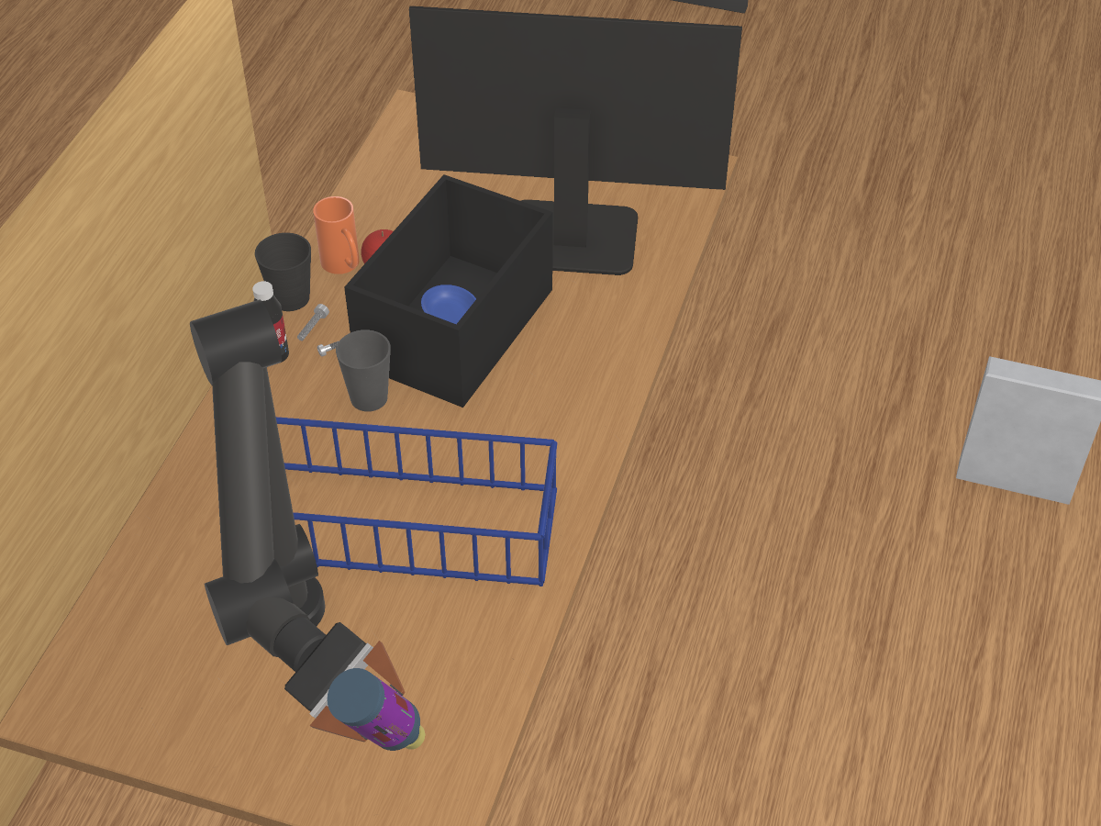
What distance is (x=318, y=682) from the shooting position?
1.777 m

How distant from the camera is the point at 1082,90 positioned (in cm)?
441.7

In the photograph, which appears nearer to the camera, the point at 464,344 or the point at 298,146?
the point at 464,344

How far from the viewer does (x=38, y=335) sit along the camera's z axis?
8.732 feet

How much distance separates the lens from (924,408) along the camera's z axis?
3633mm

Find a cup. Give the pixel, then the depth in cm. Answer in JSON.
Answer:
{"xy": [286, 268], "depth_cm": 268.8}

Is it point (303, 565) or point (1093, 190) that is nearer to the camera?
point (303, 565)

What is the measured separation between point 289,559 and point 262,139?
235.1 cm

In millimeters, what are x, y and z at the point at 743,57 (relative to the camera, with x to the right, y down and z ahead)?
(537, -988, 4517)

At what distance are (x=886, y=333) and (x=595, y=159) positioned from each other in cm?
136.1

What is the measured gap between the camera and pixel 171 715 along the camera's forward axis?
2.159 m

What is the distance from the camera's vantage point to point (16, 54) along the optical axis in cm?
452.4

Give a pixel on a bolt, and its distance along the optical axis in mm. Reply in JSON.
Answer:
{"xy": [318, 315], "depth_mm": 2645}

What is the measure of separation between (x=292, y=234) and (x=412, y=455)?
0.451m

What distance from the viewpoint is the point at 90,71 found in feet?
14.674

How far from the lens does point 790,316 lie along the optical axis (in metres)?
3.830

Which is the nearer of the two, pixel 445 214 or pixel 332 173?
pixel 445 214

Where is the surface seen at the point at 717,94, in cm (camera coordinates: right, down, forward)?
(26.1, -49.6, 253.4)

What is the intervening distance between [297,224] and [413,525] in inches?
77.68
